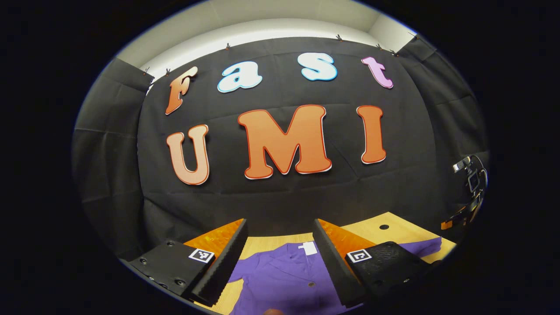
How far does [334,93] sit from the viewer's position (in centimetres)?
54.0

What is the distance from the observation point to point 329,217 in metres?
0.66

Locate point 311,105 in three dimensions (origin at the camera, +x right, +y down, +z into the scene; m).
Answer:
(0.140, -0.277, 0.553)

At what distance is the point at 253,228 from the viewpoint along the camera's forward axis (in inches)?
26.83

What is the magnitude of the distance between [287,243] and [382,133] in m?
0.79

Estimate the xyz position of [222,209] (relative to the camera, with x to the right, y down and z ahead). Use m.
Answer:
(-0.300, 0.289, 0.658)

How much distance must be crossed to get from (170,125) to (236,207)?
660mm

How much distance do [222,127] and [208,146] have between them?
0.405 ft

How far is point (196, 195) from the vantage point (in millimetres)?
648

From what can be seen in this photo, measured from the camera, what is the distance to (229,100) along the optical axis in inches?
23.46

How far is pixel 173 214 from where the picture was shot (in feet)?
2.15

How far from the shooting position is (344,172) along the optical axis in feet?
1.95

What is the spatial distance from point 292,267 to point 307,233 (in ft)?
0.98

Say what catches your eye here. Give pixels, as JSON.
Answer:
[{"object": "stand", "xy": [470, 183]}]

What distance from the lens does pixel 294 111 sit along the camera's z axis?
22.25 inches
